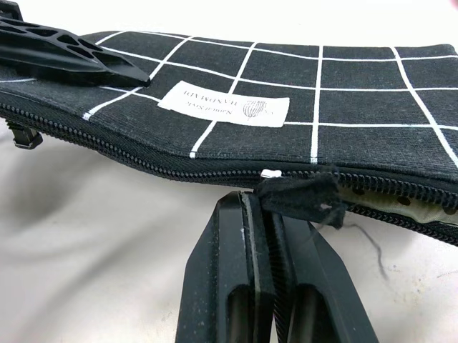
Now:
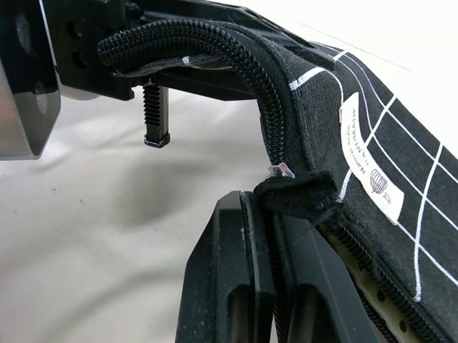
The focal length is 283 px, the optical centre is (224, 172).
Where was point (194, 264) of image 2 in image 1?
on the gripper
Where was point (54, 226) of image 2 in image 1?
out of view
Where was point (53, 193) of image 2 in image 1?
out of view
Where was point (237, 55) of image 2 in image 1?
moved
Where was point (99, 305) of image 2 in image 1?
out of view
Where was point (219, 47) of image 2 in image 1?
moved
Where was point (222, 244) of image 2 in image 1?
on the gripper
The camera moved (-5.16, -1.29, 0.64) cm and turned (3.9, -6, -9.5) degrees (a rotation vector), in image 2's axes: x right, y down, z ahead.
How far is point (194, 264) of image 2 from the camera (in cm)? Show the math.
Same point in image 1: it moves with the camera, so can't triangulate
Depth by eye ~ 6.3 cm
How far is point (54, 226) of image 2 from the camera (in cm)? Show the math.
Same point in image 1: out of view, so can't triangulate
Depth by eye ~ 18.5 cm
